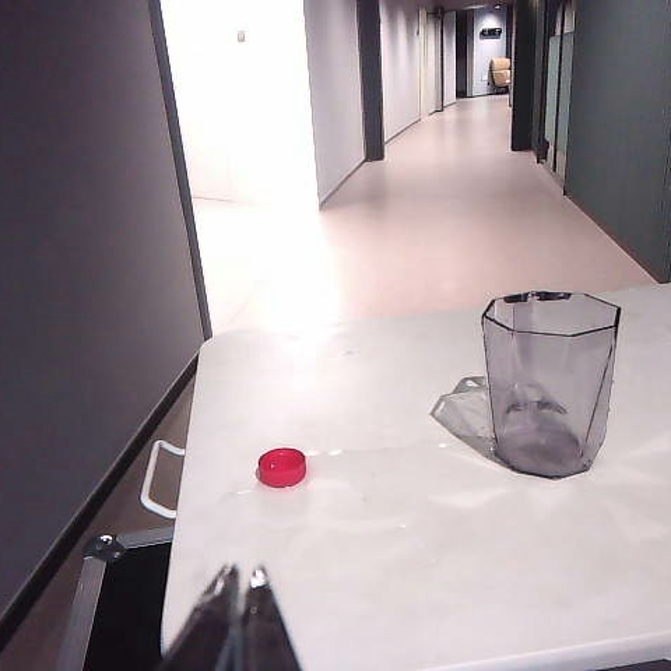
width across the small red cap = 0.03 m.
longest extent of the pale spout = Not visible.
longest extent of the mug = 0.12 m.
